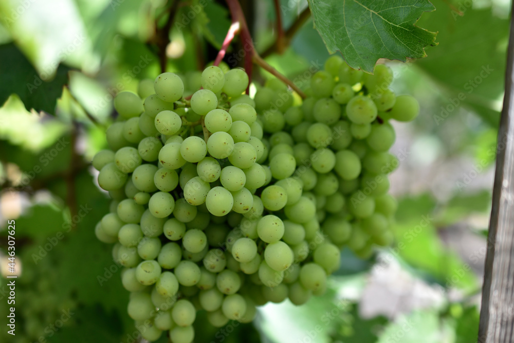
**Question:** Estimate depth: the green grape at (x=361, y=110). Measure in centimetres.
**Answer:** I'd say 21.6 cm.

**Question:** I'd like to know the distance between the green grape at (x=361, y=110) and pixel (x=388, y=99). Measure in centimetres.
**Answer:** Somewhere around 1.4 cm.

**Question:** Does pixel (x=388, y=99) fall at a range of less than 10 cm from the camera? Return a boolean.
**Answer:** false

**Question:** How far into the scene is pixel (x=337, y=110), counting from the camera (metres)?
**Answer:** Maybe 0.227 m.

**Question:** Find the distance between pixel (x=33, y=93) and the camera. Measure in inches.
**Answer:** Depth: 10.3 in.

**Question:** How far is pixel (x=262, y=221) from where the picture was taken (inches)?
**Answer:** Close to 8.2 in.

